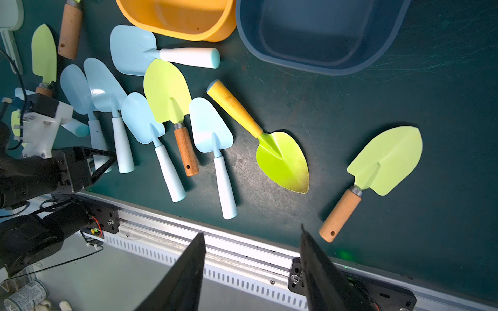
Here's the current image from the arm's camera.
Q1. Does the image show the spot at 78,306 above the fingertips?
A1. No

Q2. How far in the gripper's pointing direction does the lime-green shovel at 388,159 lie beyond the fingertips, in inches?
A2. 6.2 in

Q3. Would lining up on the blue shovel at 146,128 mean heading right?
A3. No

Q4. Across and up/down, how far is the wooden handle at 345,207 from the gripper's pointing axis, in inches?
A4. Right by 5.5 in, down by 4.2 in

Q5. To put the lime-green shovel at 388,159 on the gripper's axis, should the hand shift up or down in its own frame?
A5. Down

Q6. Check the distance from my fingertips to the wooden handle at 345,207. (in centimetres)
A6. 22.4 cm

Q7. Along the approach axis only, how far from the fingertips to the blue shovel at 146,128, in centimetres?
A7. 24.3 cm

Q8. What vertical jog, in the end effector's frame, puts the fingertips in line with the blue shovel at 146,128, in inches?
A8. Down by 1.2 in

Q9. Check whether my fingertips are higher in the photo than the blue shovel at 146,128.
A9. No

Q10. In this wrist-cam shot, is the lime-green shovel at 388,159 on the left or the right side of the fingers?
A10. Right

